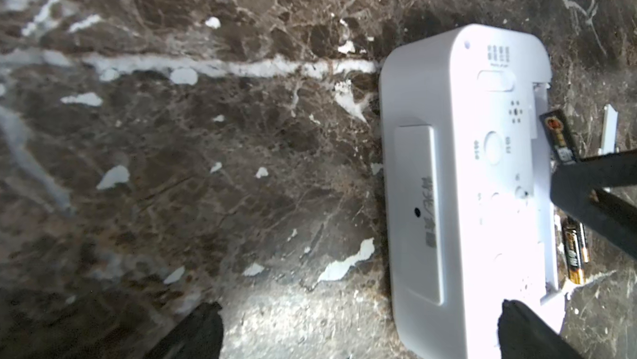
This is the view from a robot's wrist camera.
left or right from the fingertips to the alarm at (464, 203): right
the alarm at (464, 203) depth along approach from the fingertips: 0.03 m
